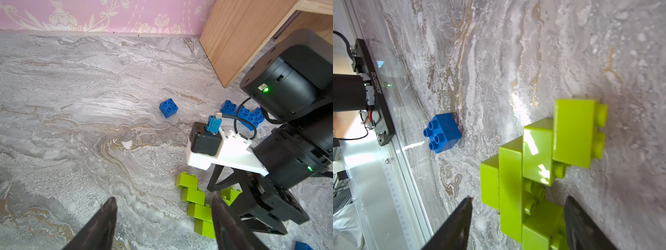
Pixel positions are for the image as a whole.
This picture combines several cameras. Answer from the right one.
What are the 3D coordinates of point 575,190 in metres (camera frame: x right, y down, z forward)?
(0.057, 0.045, 0.111)

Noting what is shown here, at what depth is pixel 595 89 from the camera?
0.301ft

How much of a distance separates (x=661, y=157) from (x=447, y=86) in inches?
7.70

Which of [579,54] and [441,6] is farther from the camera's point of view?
[441,6]

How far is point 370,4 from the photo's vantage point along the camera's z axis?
11.38 inches

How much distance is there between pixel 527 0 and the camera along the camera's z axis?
0.360 ft

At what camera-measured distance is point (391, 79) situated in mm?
285

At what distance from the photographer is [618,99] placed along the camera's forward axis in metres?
0.085

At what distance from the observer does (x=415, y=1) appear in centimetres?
20.1

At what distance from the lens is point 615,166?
0.092m

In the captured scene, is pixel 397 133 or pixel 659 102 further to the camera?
pixel 397 133

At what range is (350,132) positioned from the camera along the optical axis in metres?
0.535

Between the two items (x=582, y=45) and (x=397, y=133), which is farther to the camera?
(x=397, y=133)

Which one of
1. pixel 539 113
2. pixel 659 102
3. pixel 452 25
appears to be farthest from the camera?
pixel 452 25

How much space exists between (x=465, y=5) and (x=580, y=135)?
0.504 ft

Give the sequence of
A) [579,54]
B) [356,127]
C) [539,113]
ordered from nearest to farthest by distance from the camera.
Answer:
[579,54]
[539,113]
[356,127]

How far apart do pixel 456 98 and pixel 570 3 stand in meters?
0.137

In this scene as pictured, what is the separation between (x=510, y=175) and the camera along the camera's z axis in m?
0.106

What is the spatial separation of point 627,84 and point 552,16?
0.064 m

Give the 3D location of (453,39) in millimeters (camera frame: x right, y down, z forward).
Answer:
(-48, -85, 168)

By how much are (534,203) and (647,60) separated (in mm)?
107

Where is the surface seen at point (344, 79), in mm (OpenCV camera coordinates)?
(-268, -75, 297)

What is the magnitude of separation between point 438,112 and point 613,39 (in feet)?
0.637
